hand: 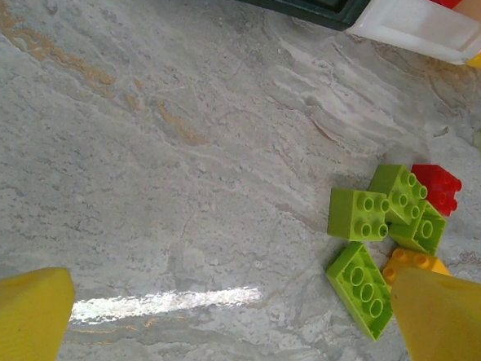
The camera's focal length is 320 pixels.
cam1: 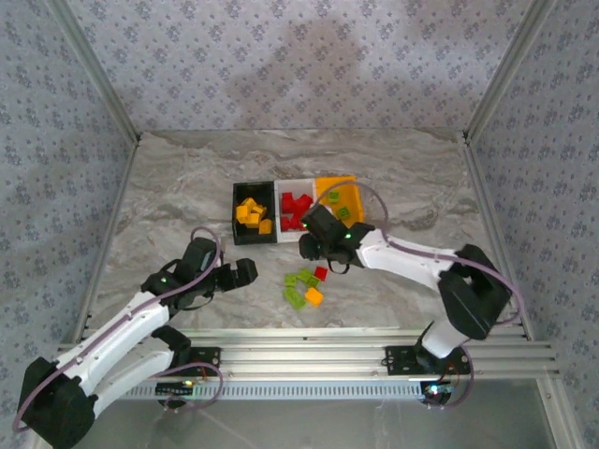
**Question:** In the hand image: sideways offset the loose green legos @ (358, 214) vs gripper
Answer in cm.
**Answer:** 7.9 to the right

